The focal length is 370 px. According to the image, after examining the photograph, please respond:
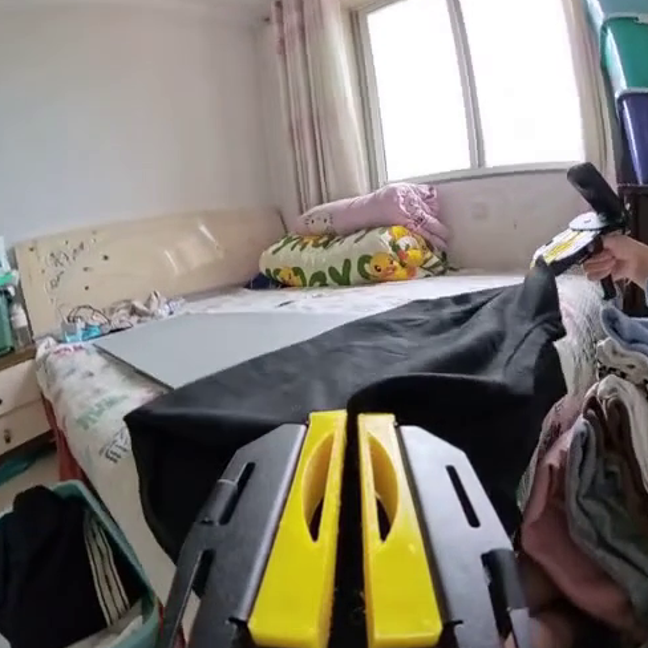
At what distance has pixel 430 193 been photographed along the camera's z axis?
8.020 ft

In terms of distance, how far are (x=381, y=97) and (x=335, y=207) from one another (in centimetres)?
127.1

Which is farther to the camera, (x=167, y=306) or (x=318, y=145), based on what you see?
(x=318, y=145)

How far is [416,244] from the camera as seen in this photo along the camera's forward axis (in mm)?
2293

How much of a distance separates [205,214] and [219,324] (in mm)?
2124

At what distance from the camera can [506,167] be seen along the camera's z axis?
227.2cm

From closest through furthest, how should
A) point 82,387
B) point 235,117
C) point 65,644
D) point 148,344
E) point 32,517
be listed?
point 65,644 < point 32,517 < point 82,387 < point 148,344 < point 235,117

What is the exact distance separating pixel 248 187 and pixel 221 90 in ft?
3.333

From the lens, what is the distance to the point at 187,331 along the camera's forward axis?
1.363 m

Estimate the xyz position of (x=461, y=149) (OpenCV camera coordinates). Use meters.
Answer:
(1.008, -1.373, 2.622)

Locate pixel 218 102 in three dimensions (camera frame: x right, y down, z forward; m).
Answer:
(-0.989, -2.113, 3.193)

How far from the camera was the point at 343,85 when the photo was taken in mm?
2837

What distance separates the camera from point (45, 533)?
0.568m

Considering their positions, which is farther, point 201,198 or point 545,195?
point 201,198

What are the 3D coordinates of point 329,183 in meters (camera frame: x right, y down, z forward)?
(0.041, -1.199, 3.116)

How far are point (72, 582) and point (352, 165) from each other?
10.183ft

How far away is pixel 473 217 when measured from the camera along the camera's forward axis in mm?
2435

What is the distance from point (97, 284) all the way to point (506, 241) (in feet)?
9.393

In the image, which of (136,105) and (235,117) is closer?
(136,105)

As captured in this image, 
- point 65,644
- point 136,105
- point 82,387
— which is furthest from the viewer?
point 136,105

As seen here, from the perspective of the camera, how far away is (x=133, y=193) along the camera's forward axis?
2.741m

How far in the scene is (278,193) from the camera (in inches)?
142.81

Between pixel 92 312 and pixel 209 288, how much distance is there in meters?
1.171
